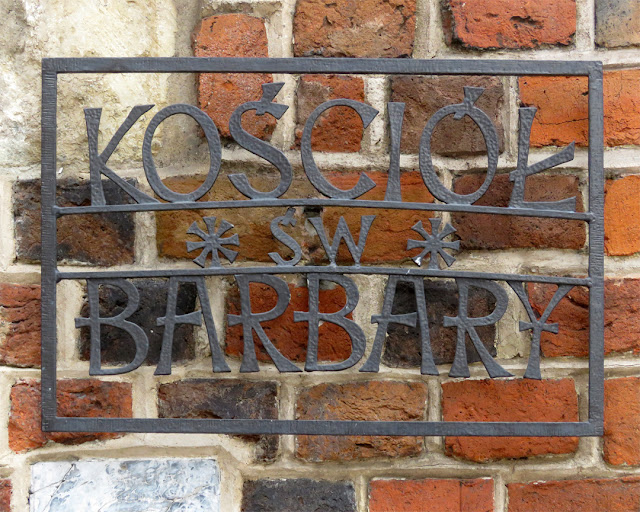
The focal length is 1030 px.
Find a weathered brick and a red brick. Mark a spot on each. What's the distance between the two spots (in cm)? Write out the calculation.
Weathered brick: pixel (238, 216), depth ≈ 105.6 cm
Red brick: pixel (509, 410), depth ≈ 105.2 cm
Difference across the image ≈ 34.0 cm
Depth difference = 105.6 − 105.2 = 0.4 cm
Distance = √(difference across the image² + depth difference²) = √(34.0² + 0.4²) = 34.0 cm
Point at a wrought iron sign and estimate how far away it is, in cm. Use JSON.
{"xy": [338, 274], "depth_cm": 100.5}
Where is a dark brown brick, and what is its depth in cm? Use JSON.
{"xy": [519, 225], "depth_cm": 105.7}
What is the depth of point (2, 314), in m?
1.052
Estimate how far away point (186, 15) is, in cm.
107.3
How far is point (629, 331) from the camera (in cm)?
105.3
